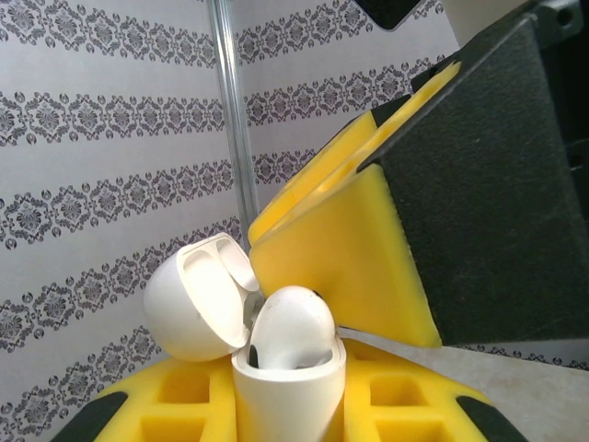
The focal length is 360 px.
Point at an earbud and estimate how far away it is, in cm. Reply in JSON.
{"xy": [293, 333], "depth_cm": 6.3}
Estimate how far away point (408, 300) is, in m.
0.06
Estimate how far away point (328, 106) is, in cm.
72.8
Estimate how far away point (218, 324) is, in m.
0.07
